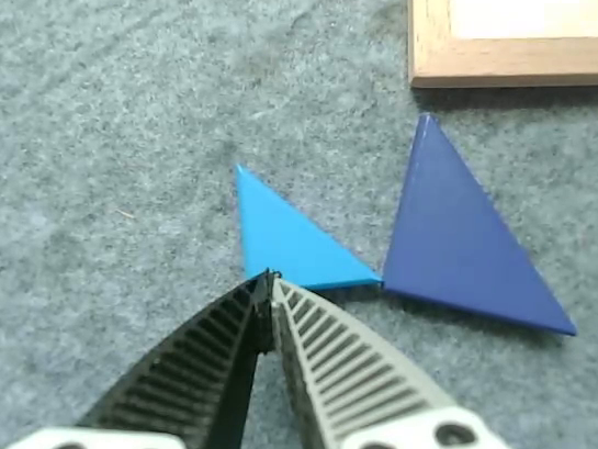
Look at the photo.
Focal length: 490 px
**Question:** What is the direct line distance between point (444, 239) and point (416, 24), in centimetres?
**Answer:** 5.5 cm

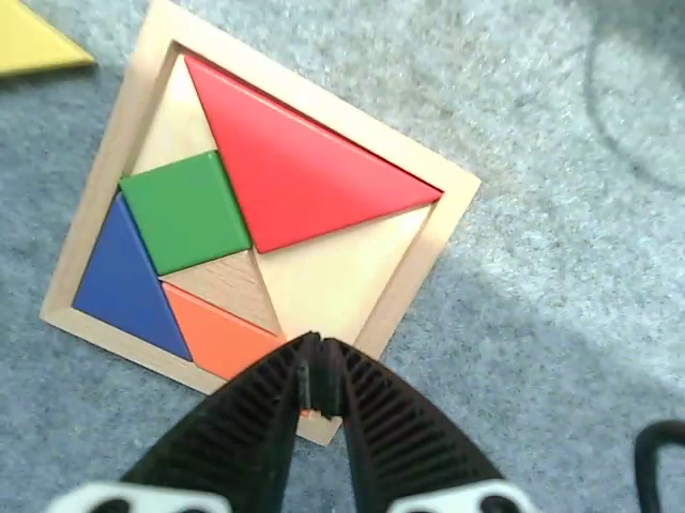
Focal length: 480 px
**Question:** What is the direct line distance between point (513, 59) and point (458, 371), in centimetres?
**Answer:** 11.9 cm

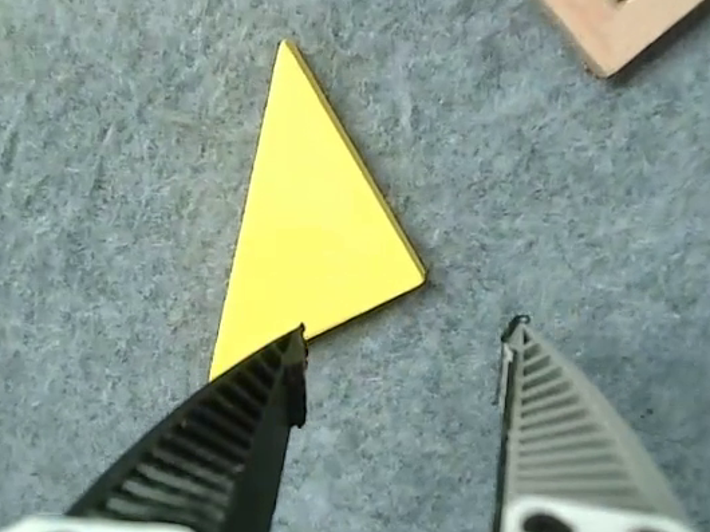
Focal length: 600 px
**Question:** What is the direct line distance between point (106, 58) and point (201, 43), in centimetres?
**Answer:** 2.6 cm

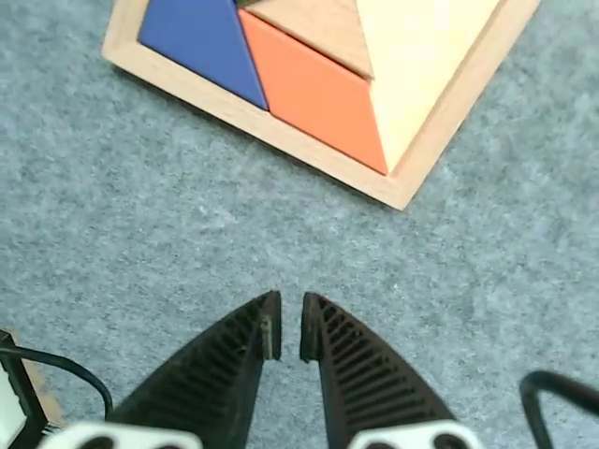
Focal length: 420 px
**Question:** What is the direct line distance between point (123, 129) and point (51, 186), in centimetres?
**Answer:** 4.0 cm

